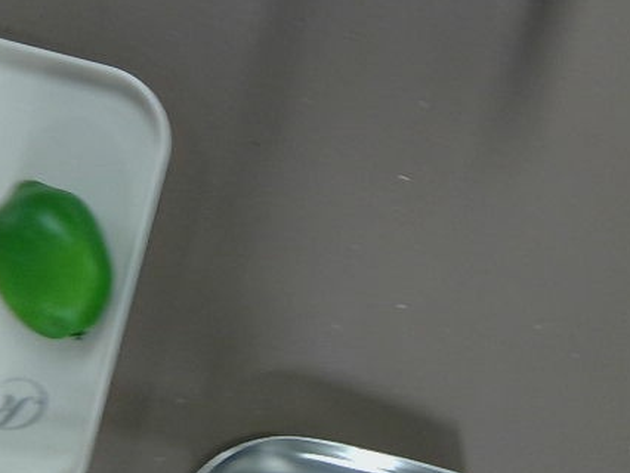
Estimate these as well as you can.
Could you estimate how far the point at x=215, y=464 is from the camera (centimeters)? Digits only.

30.0

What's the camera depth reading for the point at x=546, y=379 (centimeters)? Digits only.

34.6

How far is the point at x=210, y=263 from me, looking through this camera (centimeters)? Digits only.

33.9

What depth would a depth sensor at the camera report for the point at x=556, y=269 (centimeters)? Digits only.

34.1

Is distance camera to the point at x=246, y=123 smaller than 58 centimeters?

Yes.

